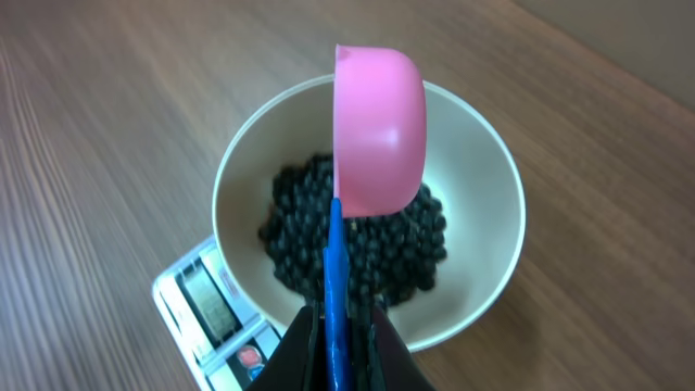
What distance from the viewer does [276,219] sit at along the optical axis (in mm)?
234

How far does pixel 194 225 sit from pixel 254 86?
0.157m

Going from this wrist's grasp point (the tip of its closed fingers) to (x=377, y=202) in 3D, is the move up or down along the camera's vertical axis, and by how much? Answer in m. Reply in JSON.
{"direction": "up", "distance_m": 0.032}

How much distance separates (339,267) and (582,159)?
310mm

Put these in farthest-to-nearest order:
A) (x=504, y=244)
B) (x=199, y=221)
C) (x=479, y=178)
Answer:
1. (x=199, y=221)
2. (x=479, y=178)
3. (x=504, y=244)

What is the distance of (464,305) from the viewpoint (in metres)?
0.179

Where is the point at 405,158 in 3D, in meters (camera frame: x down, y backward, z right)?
(-0.013, -0.125, 0.022)

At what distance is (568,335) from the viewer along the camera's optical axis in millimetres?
247

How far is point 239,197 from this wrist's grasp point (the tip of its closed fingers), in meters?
0.139

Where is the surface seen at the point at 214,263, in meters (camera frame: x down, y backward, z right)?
(0.051, -0.260, -0.096)

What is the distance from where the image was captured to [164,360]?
0.827 feet

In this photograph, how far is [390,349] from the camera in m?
0.069

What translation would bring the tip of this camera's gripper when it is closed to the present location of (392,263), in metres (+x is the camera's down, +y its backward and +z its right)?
(0.009, -0.130, 0.031)

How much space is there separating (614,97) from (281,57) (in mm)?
336

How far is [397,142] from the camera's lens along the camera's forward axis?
0.402 ft

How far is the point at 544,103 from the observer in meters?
0.337

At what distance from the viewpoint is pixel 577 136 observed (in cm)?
31.9

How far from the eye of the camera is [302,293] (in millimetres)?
216

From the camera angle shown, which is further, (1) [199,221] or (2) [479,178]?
(1) [199,221]

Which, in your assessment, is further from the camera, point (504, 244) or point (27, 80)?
point (27, 80)

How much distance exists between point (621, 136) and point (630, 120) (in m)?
0.023

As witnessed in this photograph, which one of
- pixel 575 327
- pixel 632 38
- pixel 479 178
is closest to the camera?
pixel 479 178

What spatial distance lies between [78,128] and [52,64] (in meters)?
0.111

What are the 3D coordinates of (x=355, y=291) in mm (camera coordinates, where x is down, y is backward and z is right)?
(60, -217, 7)

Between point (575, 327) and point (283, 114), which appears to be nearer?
point (283, 114)

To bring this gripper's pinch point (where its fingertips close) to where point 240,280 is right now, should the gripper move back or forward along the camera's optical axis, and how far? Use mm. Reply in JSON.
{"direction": "forward", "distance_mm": 80}

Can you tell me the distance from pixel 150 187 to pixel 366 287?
0.222m
